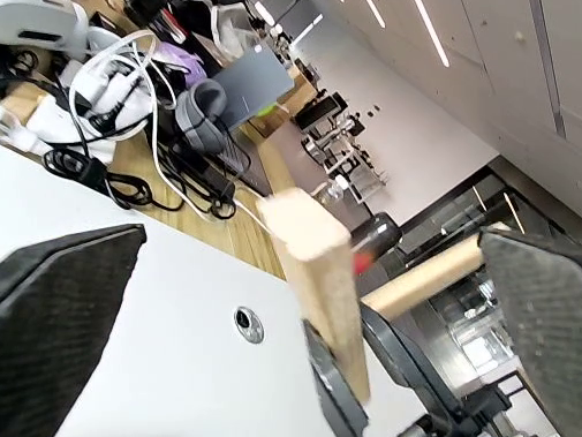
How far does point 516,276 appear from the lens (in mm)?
72

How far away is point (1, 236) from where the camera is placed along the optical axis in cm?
30.5

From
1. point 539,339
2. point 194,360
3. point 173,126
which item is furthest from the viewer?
point 173,126

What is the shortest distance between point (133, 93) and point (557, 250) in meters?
0.54

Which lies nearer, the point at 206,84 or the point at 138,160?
the point at 138,160

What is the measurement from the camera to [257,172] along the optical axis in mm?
971

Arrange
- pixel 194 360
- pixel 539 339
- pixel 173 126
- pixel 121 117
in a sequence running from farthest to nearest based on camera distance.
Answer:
pixel 173 126, pixel 121 117, pixel 194 360, pixel 539 339

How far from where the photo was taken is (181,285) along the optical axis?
432mm

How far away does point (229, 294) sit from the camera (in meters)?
0.50

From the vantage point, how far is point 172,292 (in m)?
0.41

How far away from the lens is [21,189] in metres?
0.35

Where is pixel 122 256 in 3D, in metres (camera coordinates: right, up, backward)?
(-0.040, -0.009, -0.087)

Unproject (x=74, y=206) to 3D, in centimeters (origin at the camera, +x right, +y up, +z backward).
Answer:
(-22.8, 1.2, -38.6)

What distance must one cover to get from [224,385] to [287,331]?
18.2 cm

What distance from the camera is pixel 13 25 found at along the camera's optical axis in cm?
39.8

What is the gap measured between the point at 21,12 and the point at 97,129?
0.14 metres

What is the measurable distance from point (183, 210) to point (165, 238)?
0.338 feet

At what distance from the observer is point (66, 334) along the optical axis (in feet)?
0.22

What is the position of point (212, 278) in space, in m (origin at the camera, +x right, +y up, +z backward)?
(-0.108, -0.083, -0.489)

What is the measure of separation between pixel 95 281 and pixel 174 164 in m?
0.59

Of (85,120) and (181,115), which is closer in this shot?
(85,120)

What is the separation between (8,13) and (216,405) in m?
0.46
